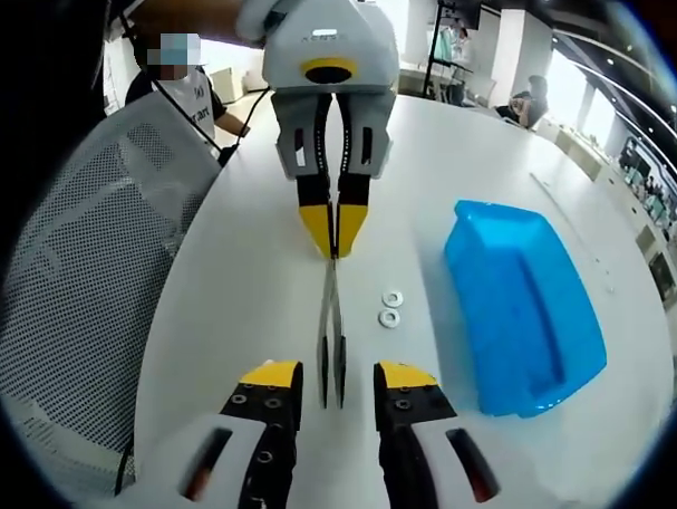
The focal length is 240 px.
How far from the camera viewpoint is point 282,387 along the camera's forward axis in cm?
7.6

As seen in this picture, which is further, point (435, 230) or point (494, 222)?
point (435, 230)

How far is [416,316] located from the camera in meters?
0.17

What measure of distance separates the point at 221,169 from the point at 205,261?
17.4cm

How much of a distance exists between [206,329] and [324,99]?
7.36 inches

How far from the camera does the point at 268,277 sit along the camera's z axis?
183 millimetres

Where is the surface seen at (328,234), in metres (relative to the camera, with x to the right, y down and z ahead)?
(-0.008, -0.015, 0.178)

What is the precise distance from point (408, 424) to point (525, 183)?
45.4 cm

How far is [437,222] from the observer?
0.23 meters

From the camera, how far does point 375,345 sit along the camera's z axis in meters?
0.15

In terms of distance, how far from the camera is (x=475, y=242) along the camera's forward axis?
152 millimetres

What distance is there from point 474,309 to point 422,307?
4.1 centimetres

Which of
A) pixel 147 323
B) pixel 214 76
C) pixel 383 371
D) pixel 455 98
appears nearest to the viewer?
pixel 383 371

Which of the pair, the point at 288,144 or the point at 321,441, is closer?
the point at 321,441

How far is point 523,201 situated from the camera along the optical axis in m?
0.28

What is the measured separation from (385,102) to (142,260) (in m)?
0.25

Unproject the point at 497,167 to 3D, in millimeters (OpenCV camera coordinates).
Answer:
(289, -159, 337)

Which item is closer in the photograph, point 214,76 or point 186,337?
point 186,337

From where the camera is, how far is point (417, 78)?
1703 mm

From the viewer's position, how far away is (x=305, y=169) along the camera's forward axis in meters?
0.15

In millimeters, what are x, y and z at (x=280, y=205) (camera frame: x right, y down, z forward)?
(-61, -51, 240)

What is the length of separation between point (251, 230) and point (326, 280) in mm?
92

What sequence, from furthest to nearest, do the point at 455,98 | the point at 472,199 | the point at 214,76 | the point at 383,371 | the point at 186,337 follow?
the point at 214,76 > the point at 455,98 > the point at 472,199 > the point at 186,337 > the point at 383,371
